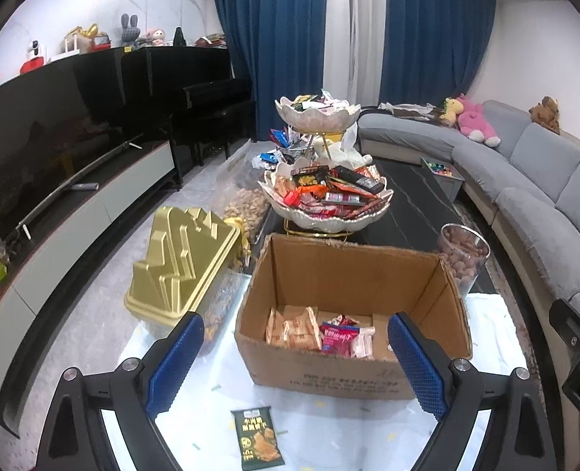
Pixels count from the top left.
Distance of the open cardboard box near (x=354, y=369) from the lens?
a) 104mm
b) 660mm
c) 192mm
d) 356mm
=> c
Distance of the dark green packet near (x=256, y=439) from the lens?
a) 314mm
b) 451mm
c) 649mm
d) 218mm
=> d
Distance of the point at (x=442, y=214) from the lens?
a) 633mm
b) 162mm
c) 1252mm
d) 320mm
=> a
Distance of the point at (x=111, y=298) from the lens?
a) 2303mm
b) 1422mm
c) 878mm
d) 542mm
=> c
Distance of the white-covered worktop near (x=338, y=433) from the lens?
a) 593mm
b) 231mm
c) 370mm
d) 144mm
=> b
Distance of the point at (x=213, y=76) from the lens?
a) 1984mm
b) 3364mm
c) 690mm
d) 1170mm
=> a
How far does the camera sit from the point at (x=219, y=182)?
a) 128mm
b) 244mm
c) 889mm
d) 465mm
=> d
